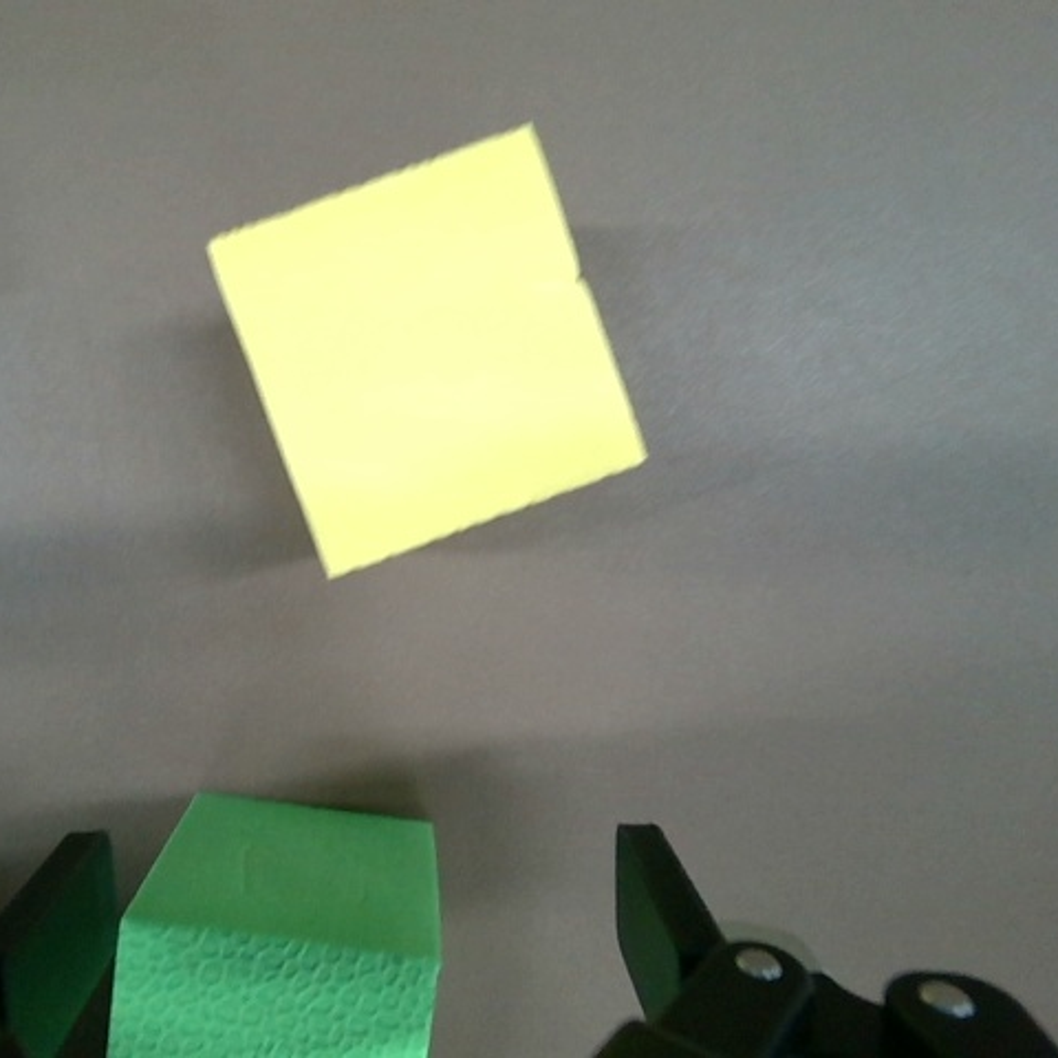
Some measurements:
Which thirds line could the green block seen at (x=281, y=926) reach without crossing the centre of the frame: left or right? left
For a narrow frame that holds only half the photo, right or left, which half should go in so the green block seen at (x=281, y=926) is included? left
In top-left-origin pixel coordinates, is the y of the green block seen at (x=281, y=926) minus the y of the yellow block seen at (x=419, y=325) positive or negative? positive
